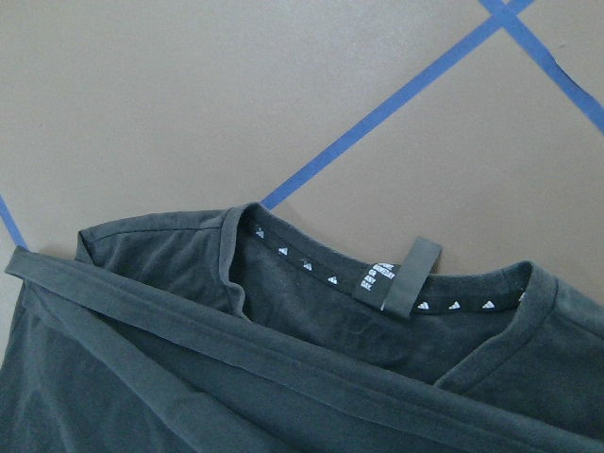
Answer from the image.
Input: How far into the scene is pixel <287, 193>, counting from the camera (inches)? Answer in JSON.
Output: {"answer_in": 12.0}
Input: Please report the distance between the lens and pixel <125, 54>. Report lengths in inches. Answer in JSON.
Output: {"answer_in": 14.0}
Input: From where the camera is, is pixel <182, 81> the more distant one compared to pixel <390, 282>? Answer in JSON.
Output: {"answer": true}
Input: Check whether the distance from the camera to pixel <488, 73> is below 5.8 in. Answer in JSON.
Output: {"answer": false}
